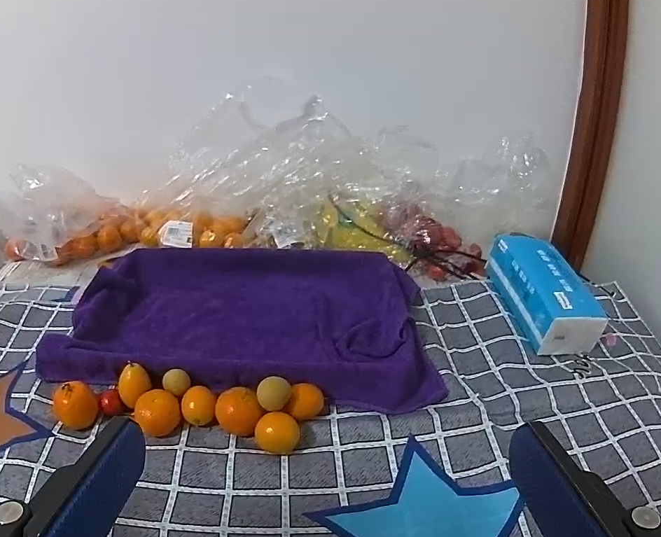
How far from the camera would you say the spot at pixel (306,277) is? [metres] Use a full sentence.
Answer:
Relative to the camera, the spot at pixel (306,277) sits at a depth of 0.531 m.
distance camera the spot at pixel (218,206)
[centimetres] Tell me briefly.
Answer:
The depth of the spot at pixel (218,206) is 60.6 cm.
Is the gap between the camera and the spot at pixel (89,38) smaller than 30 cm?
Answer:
no
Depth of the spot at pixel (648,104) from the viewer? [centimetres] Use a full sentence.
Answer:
The camera sees the spot at pixel (648,104) at a depth of 48.6 cm.
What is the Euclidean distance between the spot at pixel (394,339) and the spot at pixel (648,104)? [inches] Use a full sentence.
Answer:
Measured in 3D, the distance from the spot at pixel (394,339) to the spot at pixel (648,104) is 21.0 in.
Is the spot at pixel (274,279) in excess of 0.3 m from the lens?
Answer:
yes
